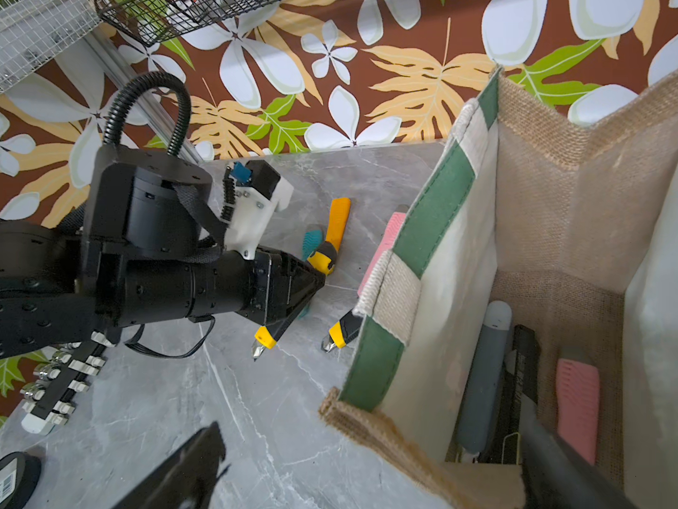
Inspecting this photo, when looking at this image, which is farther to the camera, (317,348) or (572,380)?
(317,348)

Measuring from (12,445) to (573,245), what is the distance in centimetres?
79.8

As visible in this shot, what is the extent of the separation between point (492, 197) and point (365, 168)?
1.158 feet

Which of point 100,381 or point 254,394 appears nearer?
point 254,394

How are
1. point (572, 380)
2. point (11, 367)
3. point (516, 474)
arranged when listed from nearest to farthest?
1. point (516, 474)
2. point (572, 380)
3. point (11, 367)

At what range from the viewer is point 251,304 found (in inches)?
12.72

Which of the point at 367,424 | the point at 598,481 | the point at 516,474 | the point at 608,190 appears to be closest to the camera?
the point at 598,481

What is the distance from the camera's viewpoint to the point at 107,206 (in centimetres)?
21.8

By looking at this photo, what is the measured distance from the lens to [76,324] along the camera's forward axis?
225 mm

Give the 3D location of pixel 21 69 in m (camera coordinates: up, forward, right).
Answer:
(0.238, 0.488, -0.438)

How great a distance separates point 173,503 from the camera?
78 millimetres

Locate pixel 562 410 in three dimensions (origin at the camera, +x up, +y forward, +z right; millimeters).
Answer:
(-133, 274, 204)

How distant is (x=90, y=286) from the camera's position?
0.226 meters

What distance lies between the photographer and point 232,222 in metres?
0.318

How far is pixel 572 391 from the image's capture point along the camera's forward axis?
0.278 metres

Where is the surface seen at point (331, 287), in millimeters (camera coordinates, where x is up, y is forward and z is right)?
(-46, 472, -10)

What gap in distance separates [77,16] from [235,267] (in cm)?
52.6

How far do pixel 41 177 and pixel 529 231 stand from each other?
32.36 inches

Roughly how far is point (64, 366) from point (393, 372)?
64.6cm

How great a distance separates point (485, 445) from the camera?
0.937ft

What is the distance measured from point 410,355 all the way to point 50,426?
61.1cm

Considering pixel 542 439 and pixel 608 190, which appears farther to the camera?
pixel 608 190

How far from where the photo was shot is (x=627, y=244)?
0.252m
